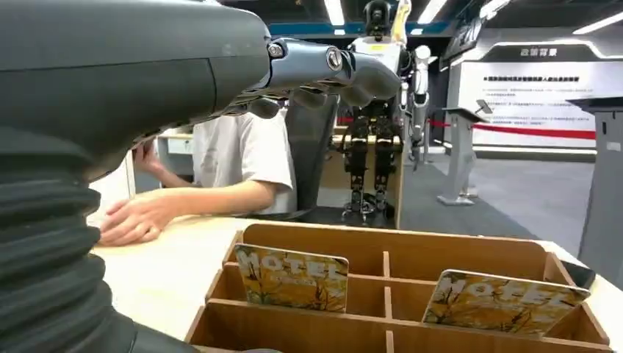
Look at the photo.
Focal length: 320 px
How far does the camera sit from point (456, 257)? ~187 mm
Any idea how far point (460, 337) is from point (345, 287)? ~57 mm
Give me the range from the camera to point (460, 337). ~143 mm
